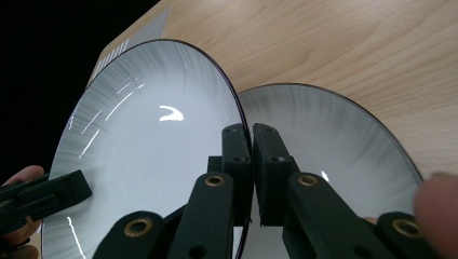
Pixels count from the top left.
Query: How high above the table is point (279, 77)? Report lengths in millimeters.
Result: It's 0 mm up.
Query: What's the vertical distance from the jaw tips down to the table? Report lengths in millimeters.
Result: I'd estimate 77 mm.
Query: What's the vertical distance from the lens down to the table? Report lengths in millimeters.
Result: The camera is at 162 mm.
